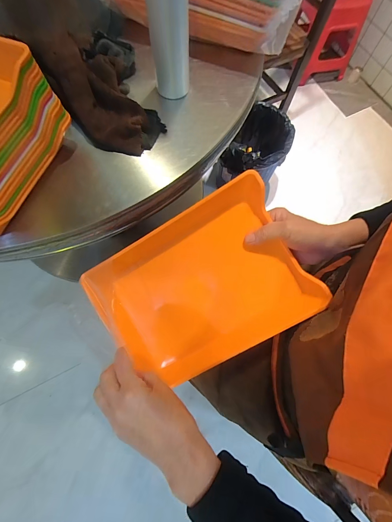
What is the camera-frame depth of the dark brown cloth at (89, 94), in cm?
36.9
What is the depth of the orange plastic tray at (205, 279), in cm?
36.0
